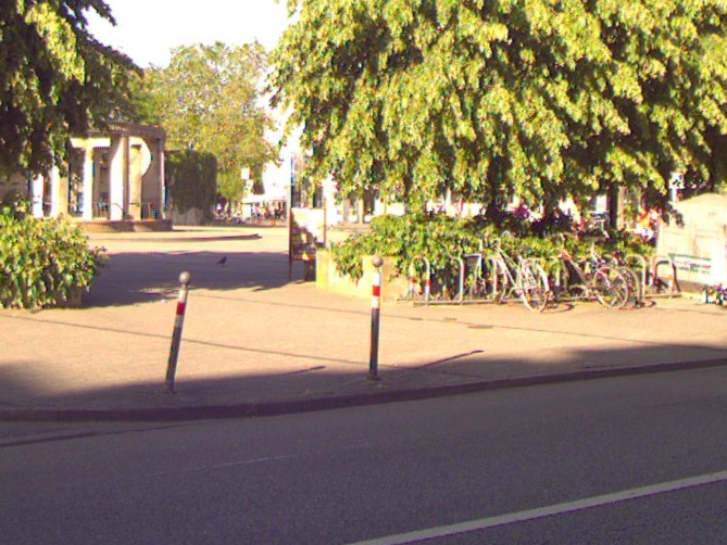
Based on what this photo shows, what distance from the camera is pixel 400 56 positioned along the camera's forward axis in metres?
17.8

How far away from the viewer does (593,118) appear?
17.0m

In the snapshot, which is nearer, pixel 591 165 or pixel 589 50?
pixel 589 50

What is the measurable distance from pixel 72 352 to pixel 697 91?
39.8 ft

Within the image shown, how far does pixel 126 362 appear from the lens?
31.8 feet

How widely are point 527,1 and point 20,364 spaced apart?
969 centimetres

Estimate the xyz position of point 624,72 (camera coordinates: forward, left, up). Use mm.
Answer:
(16417, -3846, 2896)

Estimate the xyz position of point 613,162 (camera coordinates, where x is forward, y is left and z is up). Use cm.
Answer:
(1755, -391, 170)

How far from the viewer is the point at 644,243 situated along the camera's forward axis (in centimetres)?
1904

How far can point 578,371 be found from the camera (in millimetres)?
10618

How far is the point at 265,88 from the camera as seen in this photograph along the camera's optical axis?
18867 mm

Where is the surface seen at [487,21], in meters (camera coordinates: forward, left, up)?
(15.16, -1.71, 3.40)

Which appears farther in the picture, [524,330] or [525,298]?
[525,298]

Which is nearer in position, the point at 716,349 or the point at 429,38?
the point at 716,349

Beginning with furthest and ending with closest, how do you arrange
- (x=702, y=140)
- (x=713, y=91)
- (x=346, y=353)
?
(x=702, y=140) → (x=713, y=91) → (x=346, y=353)

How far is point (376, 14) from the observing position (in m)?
16.5

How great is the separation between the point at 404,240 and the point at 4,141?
6.02m

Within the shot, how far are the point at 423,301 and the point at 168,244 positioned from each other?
11591mm

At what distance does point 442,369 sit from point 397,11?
24.3ft

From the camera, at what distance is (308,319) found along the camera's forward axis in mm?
12861

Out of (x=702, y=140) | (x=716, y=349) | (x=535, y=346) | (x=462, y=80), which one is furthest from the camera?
(x=702, y=140)

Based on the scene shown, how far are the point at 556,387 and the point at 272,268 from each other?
35.5ft

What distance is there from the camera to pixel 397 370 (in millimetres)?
9829
